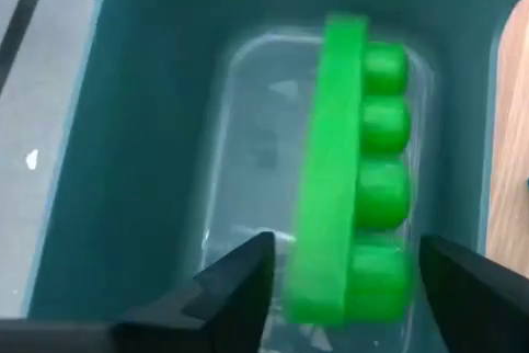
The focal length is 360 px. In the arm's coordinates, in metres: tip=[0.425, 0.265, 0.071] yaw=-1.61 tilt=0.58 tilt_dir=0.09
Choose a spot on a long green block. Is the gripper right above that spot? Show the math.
Long green block: at (348, 188)
Spot straight below the gripper: (351, 252)
Error right in the picture: about -0.001 m
Error up in the picture: about 0.020 m
Picture right, in the arm's axes = (cos(yaw), sin(yaw)) = (cos(-1.61), sin(-1.61)) = (-0.039, -0.999)
Picture up, in the arm's axes = (-sin(yaw), cos(yaw)) = (0.999, -0.039)
Move = error right * picture right + error up * picture up = -0.001 * (-0.039, -0.999) + 0.020 * (0.999, -0.039) = (0.020, 0.000) m
New position = tip + move = (0.425, 0.265) + (0.020, 0.000) = (0.445, 0.265) m
Length of the move = sqrt(0.020^2 + 0.000^2) = 0.02000 m
Lined up (within 0.02 m)? 0.02000 >= 0.02, so no
